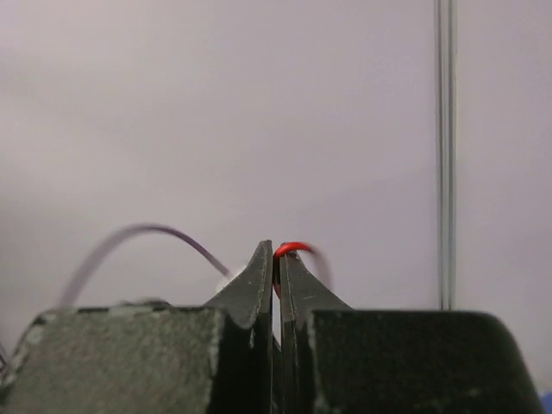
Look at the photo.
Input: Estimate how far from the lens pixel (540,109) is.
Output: ~568 millimeters
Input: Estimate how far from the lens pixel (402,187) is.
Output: ~802 millimeters
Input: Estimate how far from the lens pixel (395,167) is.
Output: ~780 millimeters
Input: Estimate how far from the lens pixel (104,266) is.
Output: ~655 millimeters
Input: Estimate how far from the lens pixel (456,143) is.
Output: ~760 millimeters
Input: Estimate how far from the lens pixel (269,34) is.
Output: ~612 millimeters
